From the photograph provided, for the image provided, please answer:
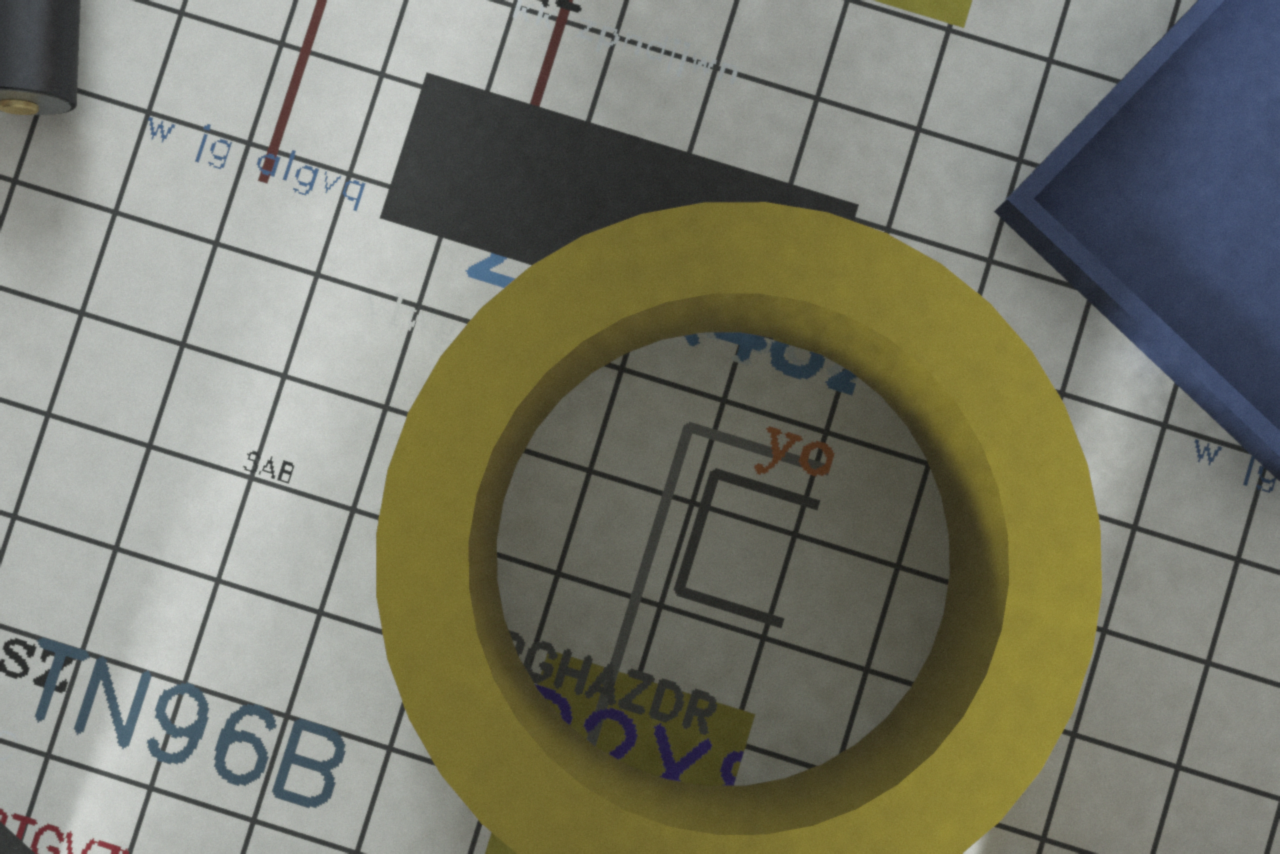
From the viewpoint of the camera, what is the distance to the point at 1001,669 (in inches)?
9.64

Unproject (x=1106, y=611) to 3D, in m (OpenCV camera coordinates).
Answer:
(0.078, 0.031, 0.293)

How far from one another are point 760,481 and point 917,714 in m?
0.048

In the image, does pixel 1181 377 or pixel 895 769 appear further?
pixel 1181 377

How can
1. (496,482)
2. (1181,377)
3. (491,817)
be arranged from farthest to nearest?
(1181,377)
(496,482)
(491,817)

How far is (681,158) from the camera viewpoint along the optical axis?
0.978 ft

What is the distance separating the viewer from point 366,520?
0.294 m

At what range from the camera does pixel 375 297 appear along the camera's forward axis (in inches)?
11.68

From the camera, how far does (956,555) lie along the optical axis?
0.941 ft

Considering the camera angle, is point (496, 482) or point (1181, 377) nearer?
point (496, 482)

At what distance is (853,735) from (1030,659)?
0.178 ft

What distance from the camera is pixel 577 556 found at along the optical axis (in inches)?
11.57

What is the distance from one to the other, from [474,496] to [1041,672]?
0.083m

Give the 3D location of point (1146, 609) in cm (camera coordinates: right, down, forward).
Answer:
(8.5, 3.1, 29.3)

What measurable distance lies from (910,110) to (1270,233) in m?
0.064

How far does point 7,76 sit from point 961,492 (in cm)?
16.6

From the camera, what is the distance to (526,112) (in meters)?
0.299

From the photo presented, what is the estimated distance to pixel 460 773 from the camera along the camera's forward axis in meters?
0.244

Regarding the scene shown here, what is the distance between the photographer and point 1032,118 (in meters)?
0.298

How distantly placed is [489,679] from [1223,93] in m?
0.159

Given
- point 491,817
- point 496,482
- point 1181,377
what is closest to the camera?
point 491,817

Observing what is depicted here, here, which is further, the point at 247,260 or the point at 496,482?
the point at 247,260

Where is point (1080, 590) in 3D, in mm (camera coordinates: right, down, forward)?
(62, 23, 245)
